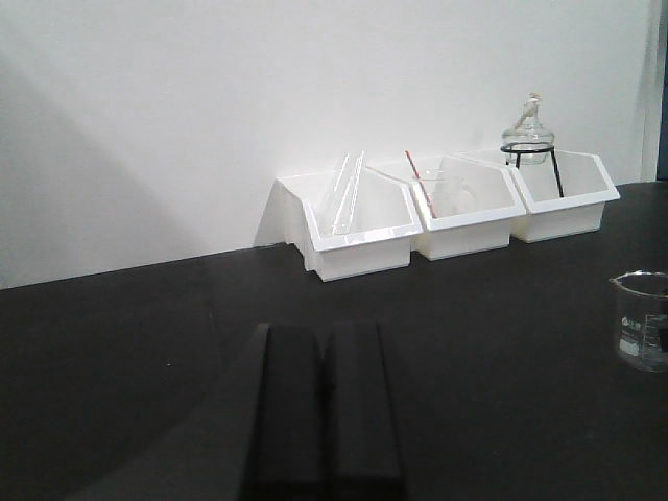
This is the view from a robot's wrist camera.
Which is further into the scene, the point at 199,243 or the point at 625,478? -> The point at 199,243.
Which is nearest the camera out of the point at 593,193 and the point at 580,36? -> The point at 593,193.
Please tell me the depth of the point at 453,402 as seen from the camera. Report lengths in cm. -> 42 cm.
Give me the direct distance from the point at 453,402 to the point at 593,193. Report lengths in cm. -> 48 cm.
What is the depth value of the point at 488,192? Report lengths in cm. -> 78 cm.
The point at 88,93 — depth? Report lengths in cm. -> 74 cm.
